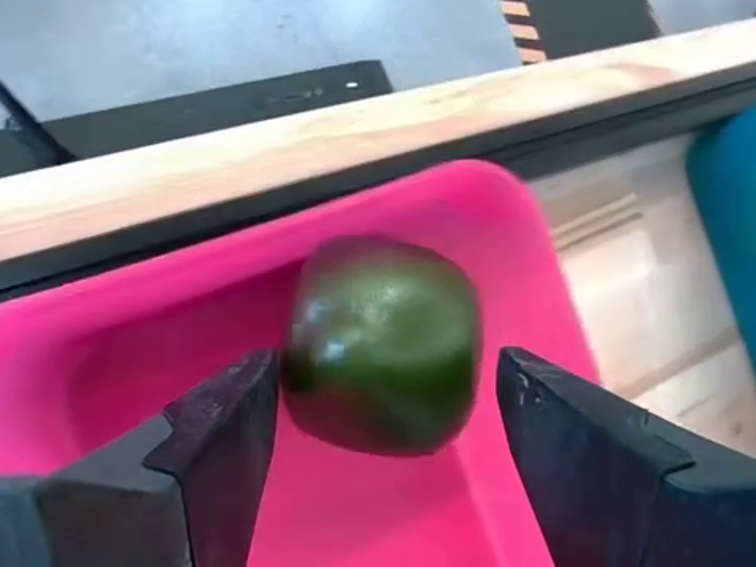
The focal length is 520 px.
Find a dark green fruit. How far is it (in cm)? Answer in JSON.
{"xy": [381, 368], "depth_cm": 10.0}
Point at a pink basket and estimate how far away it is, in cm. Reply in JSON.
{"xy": [64, 364], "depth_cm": 13.8}
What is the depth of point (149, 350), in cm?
14.9
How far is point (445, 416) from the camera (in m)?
0.105
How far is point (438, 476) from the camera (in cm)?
17.4
